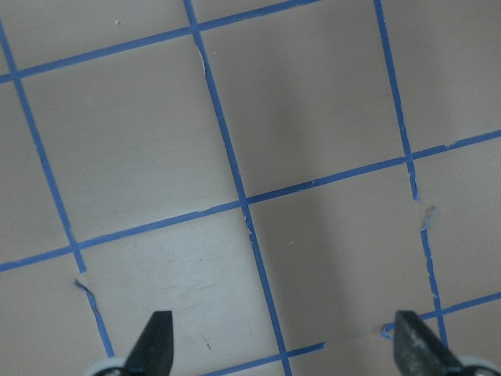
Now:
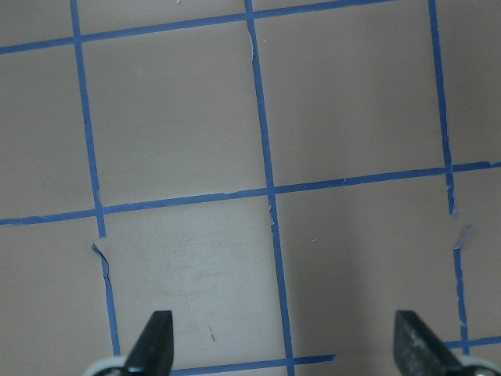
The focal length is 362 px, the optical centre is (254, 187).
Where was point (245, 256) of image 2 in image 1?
[228, 267]
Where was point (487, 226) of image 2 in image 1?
[448, 205]
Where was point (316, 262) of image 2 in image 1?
[296, 262]
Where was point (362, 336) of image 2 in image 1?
[346, 322]
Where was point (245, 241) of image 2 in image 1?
[226, 253]
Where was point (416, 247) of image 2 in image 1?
[387, 234]
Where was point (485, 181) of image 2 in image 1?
[443, 164]
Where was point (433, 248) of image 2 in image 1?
[402, 233]
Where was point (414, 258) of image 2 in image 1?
[386, 245]
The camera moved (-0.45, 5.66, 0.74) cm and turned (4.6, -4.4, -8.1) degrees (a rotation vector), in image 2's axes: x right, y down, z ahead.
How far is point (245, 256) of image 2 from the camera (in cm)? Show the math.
Same point in image 1: (228, 267)
Lens distortion: small
With the camera's turn undone = (228, 267) rotated by (-4.6, 4.4, 8.1) degrees = (242, 295)
Parallax in y = 295 − 256 = 39 px
Pixels from centre = 295 − 187 = 108 px
Depth = (focal length × move down − pixels from centre × move ahead) / parallax = (362 × 5.66 − 108 × 0.74) / 39 = (2048.92 − 79.92) / 39 = 1969 / 39 = 50.5 cm
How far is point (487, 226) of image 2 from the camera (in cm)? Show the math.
Same point in image 1: (448, 205)
Lens distortion: small
With the camera's turn undone = (448, 205) rotated by (-4.6, 4.4, 8.1) degrees = (481, 267)
Parallax in y = 267 − 226 = 41 px
Pixels from centre = 267 − 187 = 80 px
Depth = (focal length × move down − pixels from centre × move ahead) / parallax = (362 × 5.66 − 80 × 0.74) / 41 = (2048.92 − 59.2) / 41 = 1989.72 / 41 = 48.5 cm
